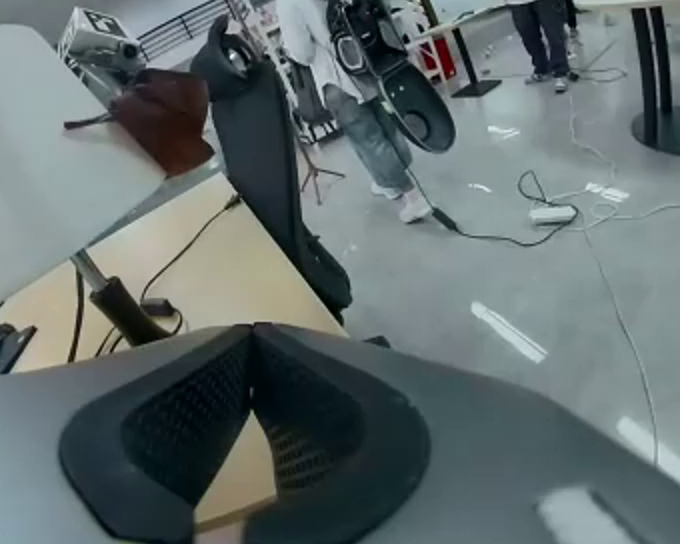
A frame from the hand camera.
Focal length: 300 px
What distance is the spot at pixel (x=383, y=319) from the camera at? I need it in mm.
I'd say 1315 mm.
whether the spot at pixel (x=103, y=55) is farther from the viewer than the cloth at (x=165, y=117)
Yep.
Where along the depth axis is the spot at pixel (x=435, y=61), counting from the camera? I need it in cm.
It's about 328.1 cm away.
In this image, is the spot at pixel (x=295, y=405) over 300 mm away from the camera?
Nope.
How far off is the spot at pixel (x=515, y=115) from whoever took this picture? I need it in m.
Estimated at 2.080 m.
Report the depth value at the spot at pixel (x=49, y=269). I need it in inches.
4.7 in or so.
